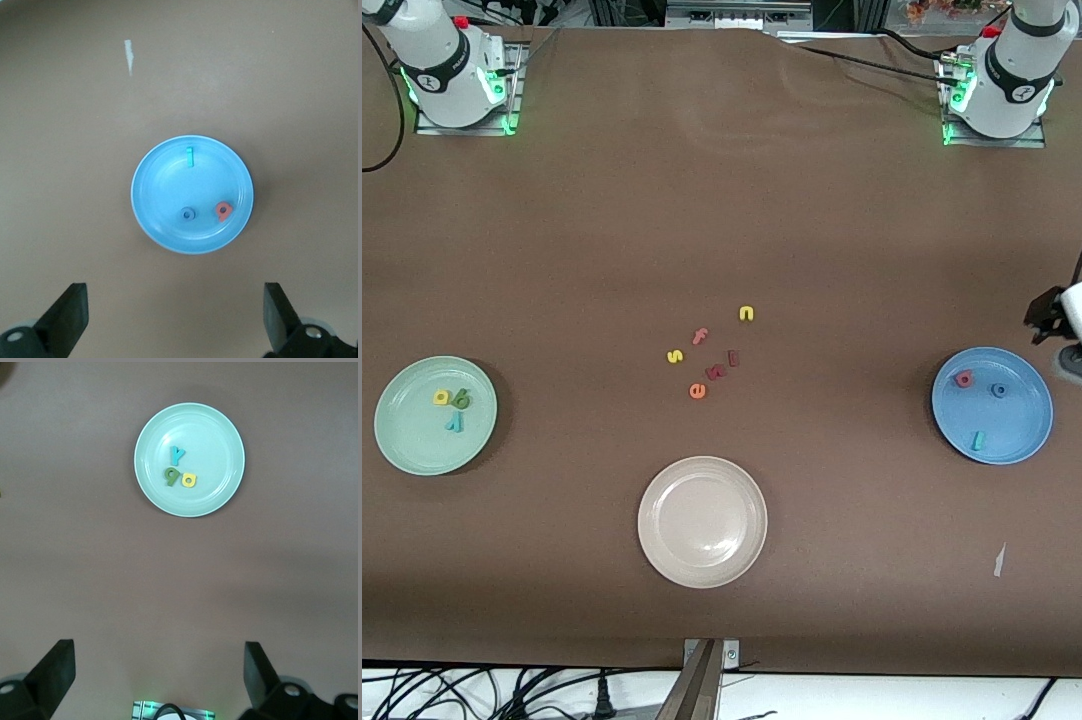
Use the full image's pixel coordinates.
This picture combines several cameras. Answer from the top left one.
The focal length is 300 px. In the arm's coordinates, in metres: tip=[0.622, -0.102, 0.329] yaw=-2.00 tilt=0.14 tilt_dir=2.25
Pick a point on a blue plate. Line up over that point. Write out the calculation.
Blue plate: at (163, 196)
Going straight down, the gripper lands at: (202, 171)
Gap right in the image ≈ -0.066 m
Gap up in the image ≈ -0.042 m
Image right, in the arm's axes = (cos(yaw), sin(yaw)) = (cos(-2.00), sin(-2.00)) = (-0.416, -0.909)
Image up, in the arm's axes = (-sin(yaw), cos(yaw)) = (0.909, -0.416)
Move = gap right * image right + gap up * image up = -0.066 * (-0.416, -0.909) + (-0.042) * (0.909, -0.416) = (-0.011, 0.077) m
Goal = tip + move = (0.622, -0.102) + (-0.011, 0.077) = (0.611, -0.025) m
Length of the move = sqrt((-0.011)^2 + 0.077^2) = 0.078 m
Lined up already (within 0.02 m)? 0.078 >= 0.02, so no
